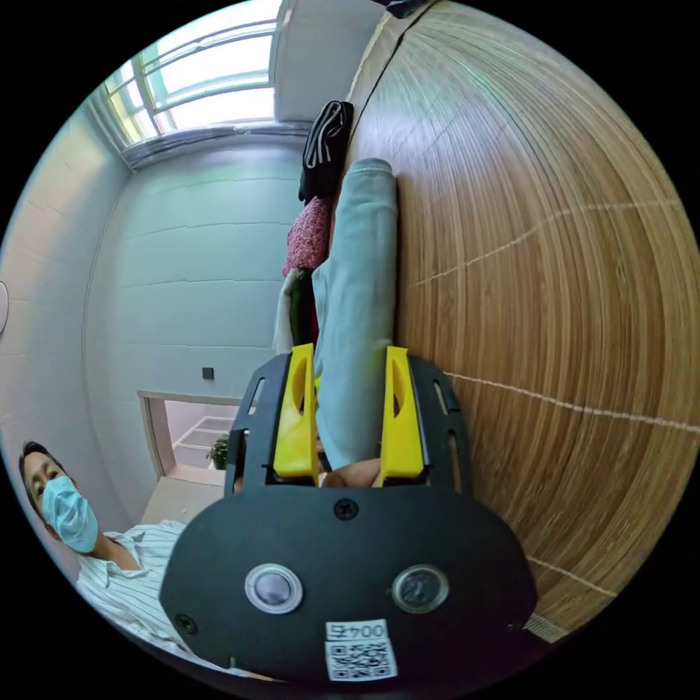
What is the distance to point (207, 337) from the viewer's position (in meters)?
1.37

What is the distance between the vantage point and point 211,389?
4.583ft

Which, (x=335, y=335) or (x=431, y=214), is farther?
(x=335, y=335)

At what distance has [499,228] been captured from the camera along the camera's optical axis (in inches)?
2.94

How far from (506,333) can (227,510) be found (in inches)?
4.96

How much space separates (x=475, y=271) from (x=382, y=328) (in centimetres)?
9.0

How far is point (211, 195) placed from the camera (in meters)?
1.25

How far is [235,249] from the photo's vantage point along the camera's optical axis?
1378mm

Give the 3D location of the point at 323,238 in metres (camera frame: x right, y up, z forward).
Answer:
(-0.105, 0.456, 0.713)

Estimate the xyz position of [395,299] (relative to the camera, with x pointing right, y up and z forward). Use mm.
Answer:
(44, 53, 187)

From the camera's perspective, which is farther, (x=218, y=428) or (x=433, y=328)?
(x=218, y=428)

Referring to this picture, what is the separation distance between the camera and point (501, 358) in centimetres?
8.0

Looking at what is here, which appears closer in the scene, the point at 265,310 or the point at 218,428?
the point at 265,310

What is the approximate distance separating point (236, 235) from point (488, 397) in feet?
6.31

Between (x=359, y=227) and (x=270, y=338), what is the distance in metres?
1.47

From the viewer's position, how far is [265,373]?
3.71 inches

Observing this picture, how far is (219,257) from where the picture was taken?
1.35 m

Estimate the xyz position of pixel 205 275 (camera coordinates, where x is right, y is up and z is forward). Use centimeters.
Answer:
(-117.2, 64.0, 132.8)

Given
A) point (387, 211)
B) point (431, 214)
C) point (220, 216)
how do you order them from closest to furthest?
point (431, 214), point (387, 211), point (220, 216)

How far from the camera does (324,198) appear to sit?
66.2cm

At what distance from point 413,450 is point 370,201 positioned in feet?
0.71

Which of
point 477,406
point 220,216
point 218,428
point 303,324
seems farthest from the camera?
point 218,428

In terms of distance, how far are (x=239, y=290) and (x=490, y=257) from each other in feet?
5.55
